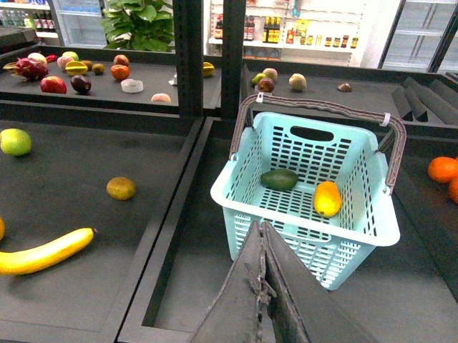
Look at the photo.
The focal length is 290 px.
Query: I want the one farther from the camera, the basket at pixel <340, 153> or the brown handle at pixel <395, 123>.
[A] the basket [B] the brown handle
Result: A
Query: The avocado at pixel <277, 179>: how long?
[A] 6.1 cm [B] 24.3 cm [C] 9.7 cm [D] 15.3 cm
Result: C
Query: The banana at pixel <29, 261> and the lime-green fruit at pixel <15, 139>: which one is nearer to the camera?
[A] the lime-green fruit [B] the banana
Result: B
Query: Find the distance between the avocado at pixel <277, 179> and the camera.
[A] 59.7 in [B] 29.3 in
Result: B
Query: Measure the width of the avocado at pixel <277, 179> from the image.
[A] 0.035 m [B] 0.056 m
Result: B
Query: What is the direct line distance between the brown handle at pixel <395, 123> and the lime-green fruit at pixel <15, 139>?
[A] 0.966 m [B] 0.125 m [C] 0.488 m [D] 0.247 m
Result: A
